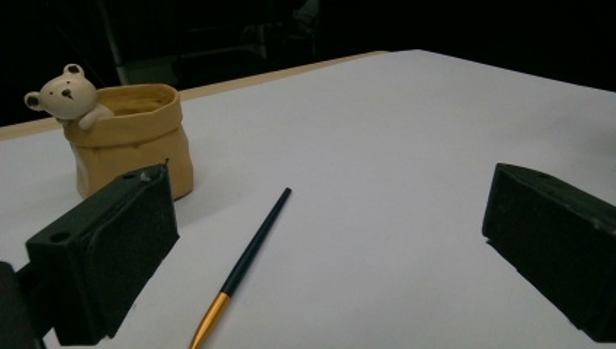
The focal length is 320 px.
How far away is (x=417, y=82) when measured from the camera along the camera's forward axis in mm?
498

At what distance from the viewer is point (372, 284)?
188mm

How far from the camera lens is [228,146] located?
324mm

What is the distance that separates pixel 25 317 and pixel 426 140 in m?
0.34

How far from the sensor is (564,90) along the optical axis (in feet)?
1.57

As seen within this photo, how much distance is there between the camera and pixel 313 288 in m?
0.18

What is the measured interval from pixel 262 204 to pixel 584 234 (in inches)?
8.19

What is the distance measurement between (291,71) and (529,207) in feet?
1.80

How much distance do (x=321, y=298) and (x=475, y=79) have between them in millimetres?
488

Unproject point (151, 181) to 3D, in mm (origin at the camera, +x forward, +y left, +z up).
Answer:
(77, 38, -2)

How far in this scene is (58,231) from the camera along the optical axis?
0.06 meters

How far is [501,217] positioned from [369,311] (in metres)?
0.11

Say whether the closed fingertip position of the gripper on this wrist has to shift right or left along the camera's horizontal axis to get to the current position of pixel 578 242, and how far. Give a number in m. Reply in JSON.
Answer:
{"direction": "right", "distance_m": 0.045}

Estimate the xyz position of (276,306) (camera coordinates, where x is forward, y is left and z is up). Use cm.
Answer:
(17.5, 1.7, -7.3)

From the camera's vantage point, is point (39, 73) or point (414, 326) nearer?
point (414, 326)

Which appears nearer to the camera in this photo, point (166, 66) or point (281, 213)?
point (281, 213)

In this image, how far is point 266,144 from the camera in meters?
0.33

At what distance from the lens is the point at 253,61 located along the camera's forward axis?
1369mm

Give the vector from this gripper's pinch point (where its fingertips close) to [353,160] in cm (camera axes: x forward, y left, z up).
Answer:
(19.2, -3.4, 1.5)

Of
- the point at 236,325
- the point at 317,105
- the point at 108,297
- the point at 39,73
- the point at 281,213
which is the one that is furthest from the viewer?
the point at 39,73

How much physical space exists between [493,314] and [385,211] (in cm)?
9.6

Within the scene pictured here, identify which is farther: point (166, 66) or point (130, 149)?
point (166, 66)

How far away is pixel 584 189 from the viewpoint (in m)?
0.27

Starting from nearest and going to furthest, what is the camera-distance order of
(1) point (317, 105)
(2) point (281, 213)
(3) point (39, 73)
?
1. (2) point (281, 213)
2. (1) point (317, 105)
3. (3) point (39, 73)

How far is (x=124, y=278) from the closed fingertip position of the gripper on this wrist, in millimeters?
70

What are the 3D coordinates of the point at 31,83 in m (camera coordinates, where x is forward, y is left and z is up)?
(1.404, 1.242, 0.409)

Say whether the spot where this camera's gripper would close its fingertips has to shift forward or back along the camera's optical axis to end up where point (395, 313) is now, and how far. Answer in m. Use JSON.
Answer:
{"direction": "forward", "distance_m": 0.061}
